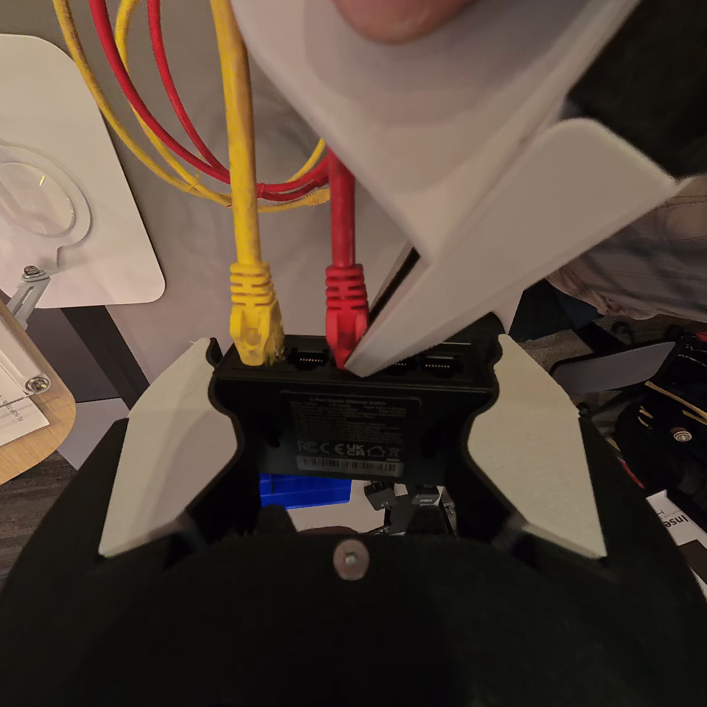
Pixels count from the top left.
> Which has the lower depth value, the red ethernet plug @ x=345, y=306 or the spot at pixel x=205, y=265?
the red ethernet plug @ x=345, y=306
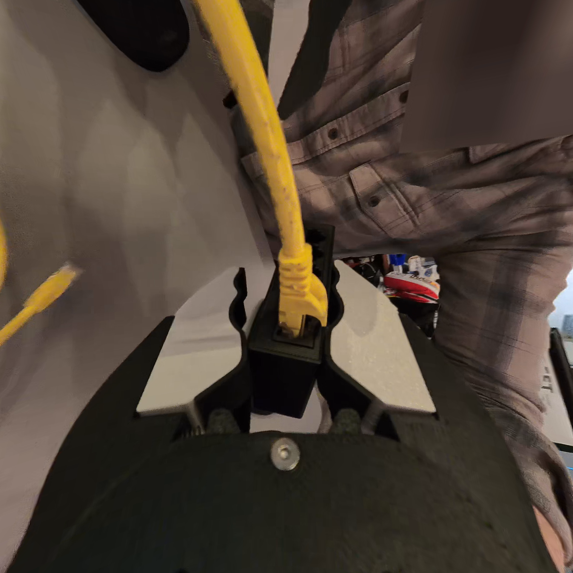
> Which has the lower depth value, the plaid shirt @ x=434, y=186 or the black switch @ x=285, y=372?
the black switch
